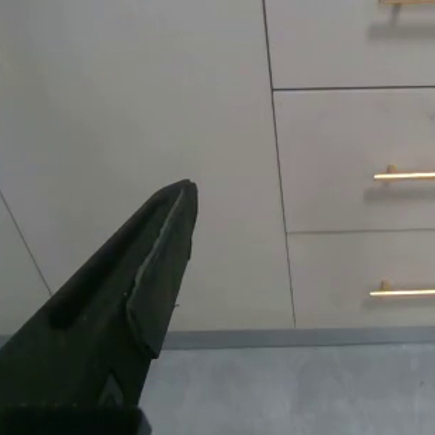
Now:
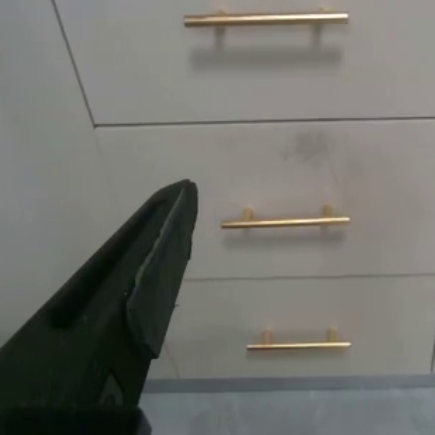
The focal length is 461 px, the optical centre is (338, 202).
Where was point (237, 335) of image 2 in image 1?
[357, 287]
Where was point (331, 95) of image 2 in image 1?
out of view
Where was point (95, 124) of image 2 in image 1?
[273, 88]
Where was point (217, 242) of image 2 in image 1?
[358, 196]
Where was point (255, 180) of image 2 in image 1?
[403, 140]
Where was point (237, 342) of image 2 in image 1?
[355, 293]
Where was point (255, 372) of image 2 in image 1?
[365, 323]
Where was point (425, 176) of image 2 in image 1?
out of view
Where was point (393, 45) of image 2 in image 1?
out of view
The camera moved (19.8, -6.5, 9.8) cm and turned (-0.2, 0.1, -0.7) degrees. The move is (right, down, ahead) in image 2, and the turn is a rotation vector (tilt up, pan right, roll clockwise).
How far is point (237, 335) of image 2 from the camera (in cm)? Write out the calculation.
In image 1: (357, 287)
Lens distortion: small
Corrected for the turn = (357, 287) rotated by (0.2, -0.1, 0.7) degrees = (355, 286)
Parallax in x = 355 - 237 = 118 px
Pixels from centre = 355 - 338 = 17 px
Depth = (focal length × move right - pixels from centre × move ahead) / parallax = (461 × 19.8 - 17 × 9.8) / 118 = (9127.8 - 166.6) / 118 = 8961.2 / 118 = 75.9 cm
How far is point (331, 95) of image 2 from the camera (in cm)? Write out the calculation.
In image 1: out of view, so can't triangulate
Depth ≈ 51.4 cm
